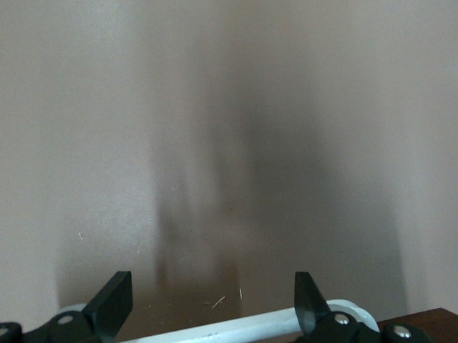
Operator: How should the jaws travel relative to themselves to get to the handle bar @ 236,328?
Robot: For the jaws to reach the handle bar @ 236,328, they need to travel 0.013 meters right, 0.014 meters down and 0.025 meters back.
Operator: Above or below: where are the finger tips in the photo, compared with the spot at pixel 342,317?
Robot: In the photo, the finger tips are above the spot at pixel 342,317.
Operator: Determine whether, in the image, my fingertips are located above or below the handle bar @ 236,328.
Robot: In the image, the fingertips are above the handle bar @ 236,328.
